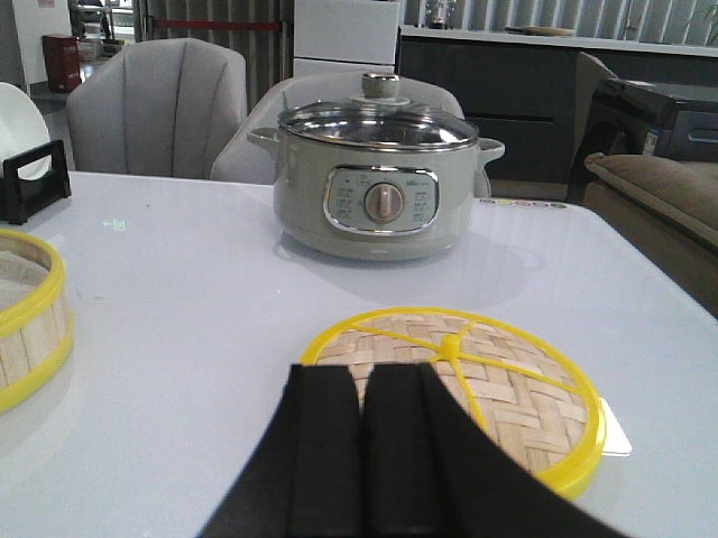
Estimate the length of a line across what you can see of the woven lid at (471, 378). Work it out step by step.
Actual size ≈ 21.1 cm
Endpoints: (346, 320), (603, 441)
Apparent size = sqrt((603 - 346)^2 + (441 - 320)^2) = 284 px
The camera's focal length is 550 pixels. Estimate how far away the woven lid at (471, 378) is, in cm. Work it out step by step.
Depth = focal length * actual size / apparent size = 550 * 21.1 / 284 = 40.9 cm
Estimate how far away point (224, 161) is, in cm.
93.4
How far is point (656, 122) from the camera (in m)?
1.645
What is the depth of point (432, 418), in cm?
9.5
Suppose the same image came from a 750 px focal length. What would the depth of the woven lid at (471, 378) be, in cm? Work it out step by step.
Depth = focal length * actual size / apparent size = 750 * 21.1 / 284 = 55.7 cm
